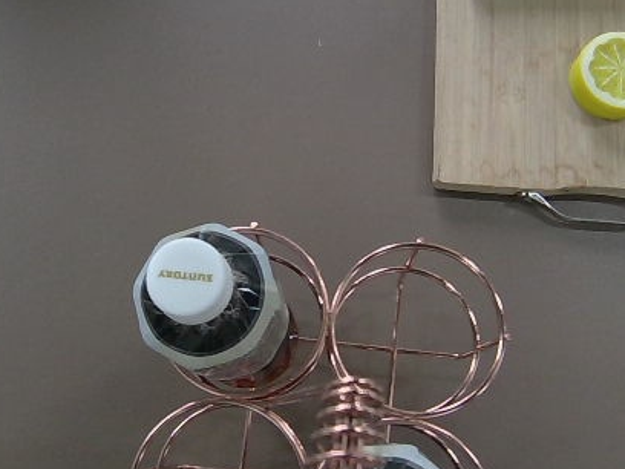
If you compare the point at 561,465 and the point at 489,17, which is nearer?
the point at 561,465

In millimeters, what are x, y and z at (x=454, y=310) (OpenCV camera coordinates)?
(100, 54, 509)

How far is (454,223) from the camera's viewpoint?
52.6 centimetres

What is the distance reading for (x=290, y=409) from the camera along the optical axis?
484 mm

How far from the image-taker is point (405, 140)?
1.769 feet

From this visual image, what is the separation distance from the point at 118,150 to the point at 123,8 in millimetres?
118

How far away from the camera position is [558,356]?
1.658 feet

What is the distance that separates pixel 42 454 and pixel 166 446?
0.275 feet

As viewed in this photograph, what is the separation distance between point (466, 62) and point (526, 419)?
265mm

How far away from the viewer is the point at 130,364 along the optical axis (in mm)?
485

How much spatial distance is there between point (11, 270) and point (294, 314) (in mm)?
204

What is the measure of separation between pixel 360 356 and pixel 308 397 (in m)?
0.047

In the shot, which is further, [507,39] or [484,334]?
[507,39]

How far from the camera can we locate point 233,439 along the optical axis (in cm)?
47.7

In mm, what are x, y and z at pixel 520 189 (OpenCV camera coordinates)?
(150, -32, 525)

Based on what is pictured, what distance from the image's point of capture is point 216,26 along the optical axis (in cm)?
55.4

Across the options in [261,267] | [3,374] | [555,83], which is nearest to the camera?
[261,267]

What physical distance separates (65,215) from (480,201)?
0.303m

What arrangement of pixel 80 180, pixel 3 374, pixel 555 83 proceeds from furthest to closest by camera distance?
pixel 555 83, pixel 80 180, pixel 3 374

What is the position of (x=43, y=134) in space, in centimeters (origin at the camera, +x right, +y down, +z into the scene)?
(-20.0, -7.5, 52.4)

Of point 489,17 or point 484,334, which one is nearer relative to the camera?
point 484,334

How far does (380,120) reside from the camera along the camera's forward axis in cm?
54.2

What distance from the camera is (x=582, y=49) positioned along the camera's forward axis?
541mm
